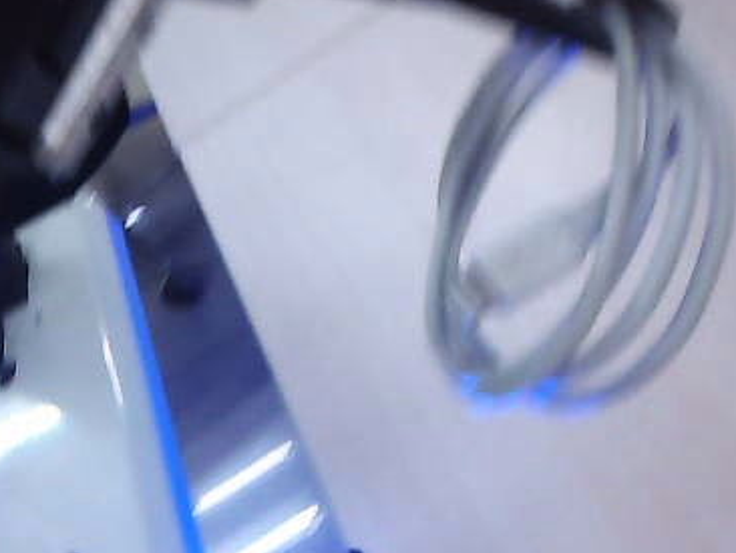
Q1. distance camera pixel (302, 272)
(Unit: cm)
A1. 48 cm

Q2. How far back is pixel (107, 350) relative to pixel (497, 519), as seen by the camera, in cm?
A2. 13 cm

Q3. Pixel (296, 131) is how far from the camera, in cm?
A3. 54 cm

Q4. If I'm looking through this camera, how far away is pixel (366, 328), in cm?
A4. 45 cm

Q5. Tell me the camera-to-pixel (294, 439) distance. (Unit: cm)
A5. 44 cm

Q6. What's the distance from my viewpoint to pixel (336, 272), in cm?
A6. 48 cm

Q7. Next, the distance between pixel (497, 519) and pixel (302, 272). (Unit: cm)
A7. 17 cm

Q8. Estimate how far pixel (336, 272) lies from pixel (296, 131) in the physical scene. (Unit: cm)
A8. 11 cm

